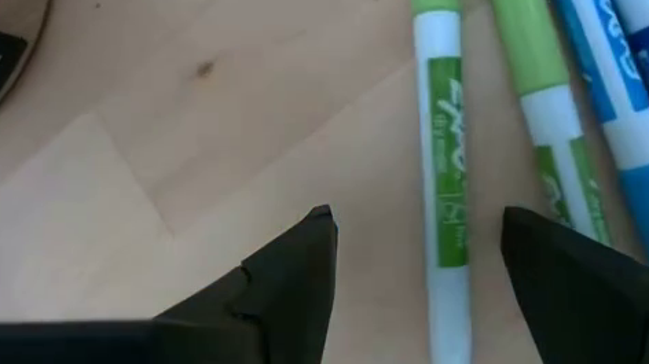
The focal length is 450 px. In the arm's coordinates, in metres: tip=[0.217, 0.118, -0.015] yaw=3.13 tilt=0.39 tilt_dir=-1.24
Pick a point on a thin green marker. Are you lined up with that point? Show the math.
Thin green marker: at (440, 154)
Spot straight below the gripper: (417, 221)
Error right in the picture ≈ 0.006 m
Error up in the picture ≈ 0.017 m
Picture right, in the arm's axes = (cos(yaw), sin(yaw)) = (cos(3.13), sin(3.13)) = (-1.000, 0.012)
Picture up, in the arm's axes = (-sin(yaw), cos(yaw)) = (-0.012, -1.000)
Move = error right × picture right + error up × picture up = 0.006 × (-1.000, 0.012) + 0.017 × (-0.012, -1.000) = (-0.006, -0.017) m
Target = tip + move = (0.217, 0.118) + (-0.006, -0.017) = (0.211, 0.101) m
Length of the move = √((-0.006)² + (-0.017)²) = 0.018 m
Lined up (within 0.02 m)? 0.018 < 0.02, so yes
